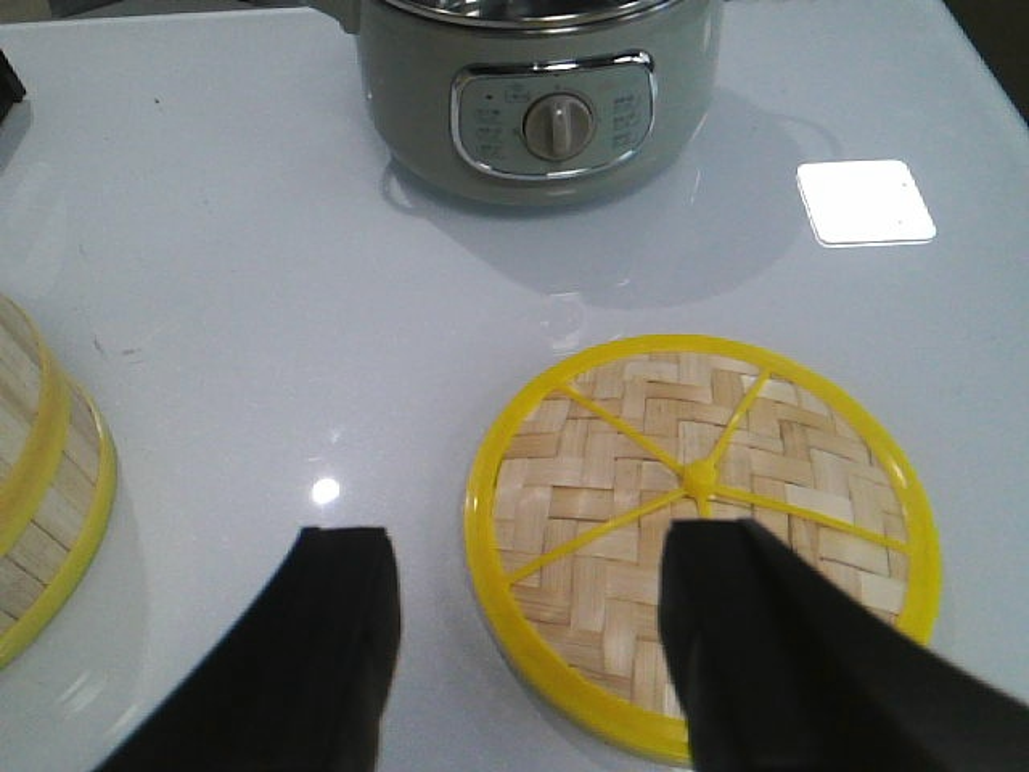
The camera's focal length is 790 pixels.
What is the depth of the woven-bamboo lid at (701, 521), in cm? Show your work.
Physical span ≈ 21.9 cm
Edge pixels: (493, 627), (884, 430)
Span in pixels = √((884 − 493)² + (627 − 430)²) = 438 px
Depth = focal length × physical span / span in pixels = 790 × 21.9 / 438 = 39.5 cm
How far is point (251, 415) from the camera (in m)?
0.45
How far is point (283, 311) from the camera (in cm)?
49.5
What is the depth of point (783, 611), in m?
0.09
